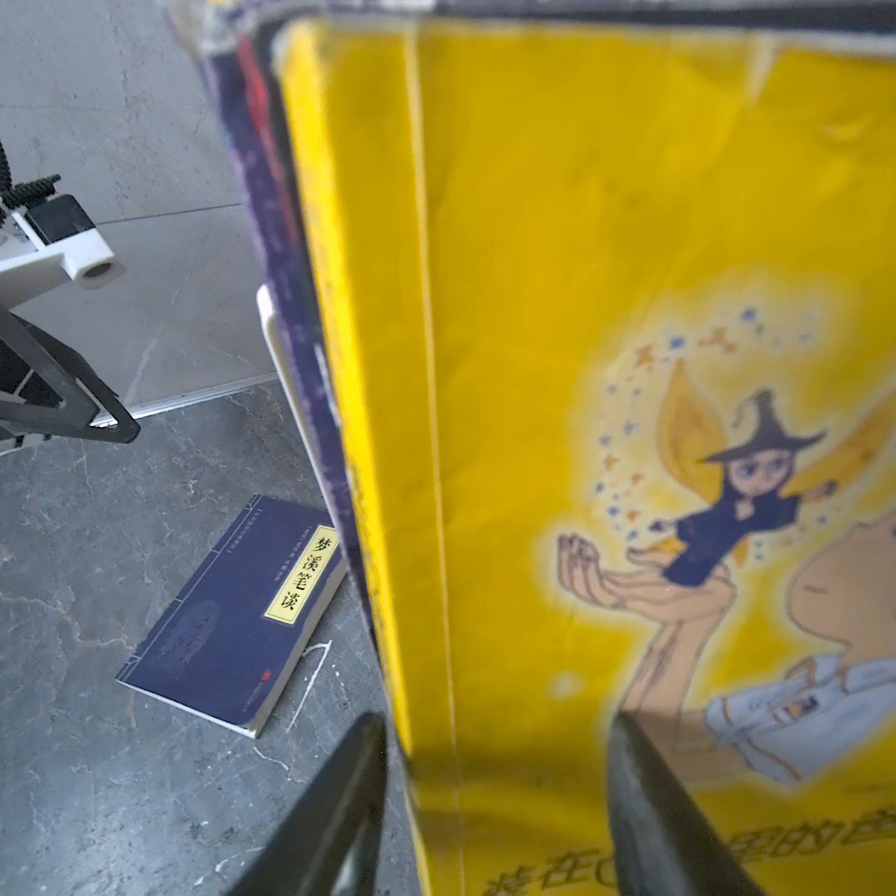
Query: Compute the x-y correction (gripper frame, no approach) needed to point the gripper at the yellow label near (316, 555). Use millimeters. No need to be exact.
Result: left: 162 / down: 205
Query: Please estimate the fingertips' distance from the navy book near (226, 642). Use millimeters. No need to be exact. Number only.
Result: 404
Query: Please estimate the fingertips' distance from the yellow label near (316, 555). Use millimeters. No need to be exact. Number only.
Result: 411
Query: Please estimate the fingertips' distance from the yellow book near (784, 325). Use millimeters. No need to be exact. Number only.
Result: 81
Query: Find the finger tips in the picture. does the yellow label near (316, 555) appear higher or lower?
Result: higher
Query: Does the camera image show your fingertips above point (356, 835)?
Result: yes
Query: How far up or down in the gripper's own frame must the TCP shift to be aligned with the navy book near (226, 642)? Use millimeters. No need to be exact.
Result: down: 233
